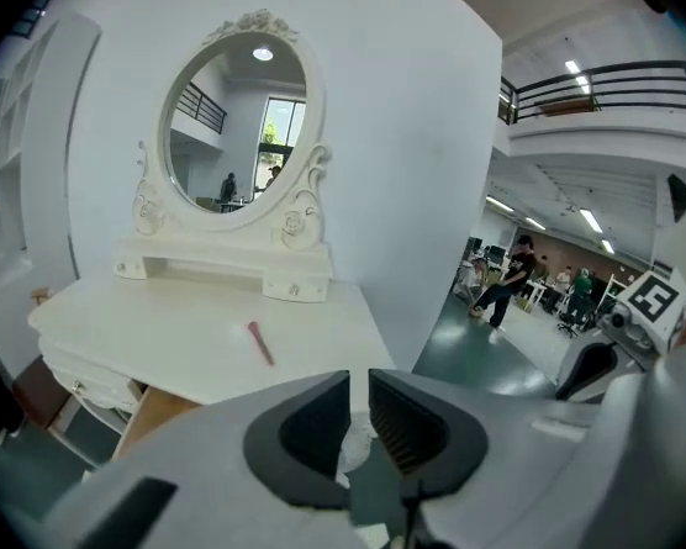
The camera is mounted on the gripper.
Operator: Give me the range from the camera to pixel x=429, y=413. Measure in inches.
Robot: 2.1 inches
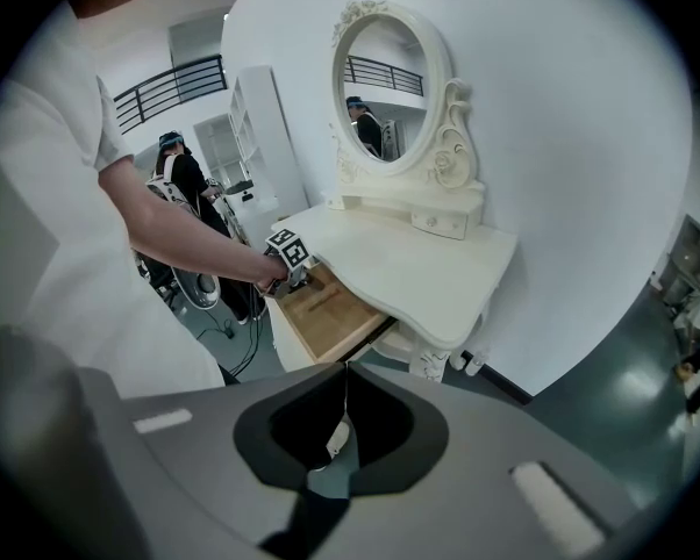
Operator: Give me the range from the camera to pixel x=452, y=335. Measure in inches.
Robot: 9.7 inches
